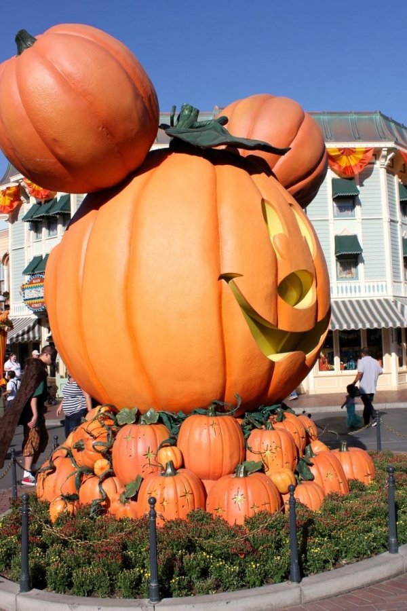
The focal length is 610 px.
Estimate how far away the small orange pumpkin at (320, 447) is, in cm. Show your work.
Edges: (311, 451), (328, 447)
True span ≈ 16.4 cm
Apparent span = √((328 - 311)² + (451 - 447)²) = 17 px
Depth = focal length · true span / apparent span = 610 · 16.4 / 17 = 588.5 cm
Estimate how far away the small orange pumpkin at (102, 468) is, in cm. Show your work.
Edges: (93, 473), (109, 461)
True span ≈ 16.8 cm
Apparent span = √((109 - 93)² + (473 - 461)²) = 20 px
Depth = focal length · true span / apparent span = 610 · 16.8 / 20 = 512.4 cm
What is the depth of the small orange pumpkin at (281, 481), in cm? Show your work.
Edges: (270, 471), (287, 494)
True span ≈ 22.8 cm
Apparent span = √((287 - 270)² + (494 - 471)²) = 29 px
Depth = focal length · true span / apparent span = 610 · 22.8 / 29 = 479.6 cm
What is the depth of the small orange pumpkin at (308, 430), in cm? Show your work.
Edges: (303, 414), (314, 441)
True span ≈ 27.8 cm
Apparent span = √((314 - 303)² + (441 - 414)²) = 29 px
Depth = focal length · true span / apparent span = 610 · 27.8 / 29 = 584.8 cm
